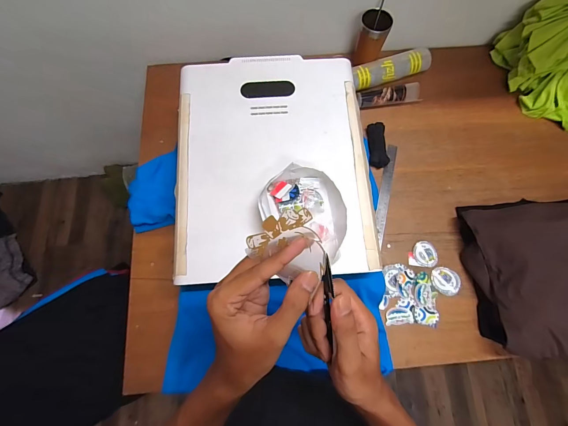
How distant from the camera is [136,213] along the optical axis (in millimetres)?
740

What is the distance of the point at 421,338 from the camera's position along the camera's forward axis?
675 millimetres

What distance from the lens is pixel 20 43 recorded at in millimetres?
1236

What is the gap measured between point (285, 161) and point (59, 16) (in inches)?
56.38

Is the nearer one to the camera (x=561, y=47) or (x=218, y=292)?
(x=218, y=292)

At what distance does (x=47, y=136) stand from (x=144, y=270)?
1.230 m

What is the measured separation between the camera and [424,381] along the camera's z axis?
4.409 feet

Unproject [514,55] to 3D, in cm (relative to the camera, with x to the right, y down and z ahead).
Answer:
(69.3, -47.3, 88.1)

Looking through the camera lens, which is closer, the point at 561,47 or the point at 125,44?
the point at 561,47

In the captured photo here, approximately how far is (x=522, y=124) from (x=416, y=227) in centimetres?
46.6

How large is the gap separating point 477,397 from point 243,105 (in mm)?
1595

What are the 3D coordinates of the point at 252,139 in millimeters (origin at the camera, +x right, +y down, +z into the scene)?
(-69, -161, 641)

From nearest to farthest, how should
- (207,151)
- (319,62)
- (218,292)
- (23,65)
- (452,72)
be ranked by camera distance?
1. (218,292)
2. (207,151)
3. (319,62)
4. (452,72)
5. (23,65)

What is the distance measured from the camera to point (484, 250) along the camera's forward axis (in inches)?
26.28

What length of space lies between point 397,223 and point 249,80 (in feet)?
1.662

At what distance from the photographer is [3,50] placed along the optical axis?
1.190 meters

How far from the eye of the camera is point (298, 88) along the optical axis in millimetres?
672

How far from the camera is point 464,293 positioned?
28.30 inches

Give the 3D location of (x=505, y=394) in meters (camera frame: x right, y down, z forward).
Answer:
(1.005, 0.823, 1.332)

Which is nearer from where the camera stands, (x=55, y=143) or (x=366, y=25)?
(x=366, y=25)

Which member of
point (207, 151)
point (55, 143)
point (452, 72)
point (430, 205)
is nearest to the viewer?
point (207, 151)

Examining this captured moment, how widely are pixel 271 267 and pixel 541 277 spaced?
690mm

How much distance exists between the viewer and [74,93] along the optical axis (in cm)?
146.5
